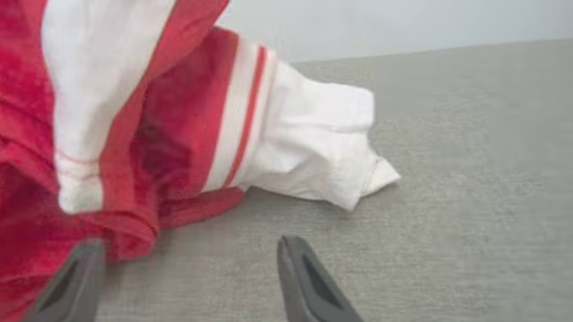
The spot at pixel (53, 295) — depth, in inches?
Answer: I'd say 3.2in.
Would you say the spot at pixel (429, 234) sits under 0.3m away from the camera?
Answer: yes
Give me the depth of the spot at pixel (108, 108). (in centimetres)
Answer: I'd say 14.1cm.
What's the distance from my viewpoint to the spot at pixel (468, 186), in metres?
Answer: 0.247m, roughly.
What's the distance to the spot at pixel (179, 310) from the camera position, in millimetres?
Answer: Roughly 183mm.
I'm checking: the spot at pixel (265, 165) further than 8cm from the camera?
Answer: yes
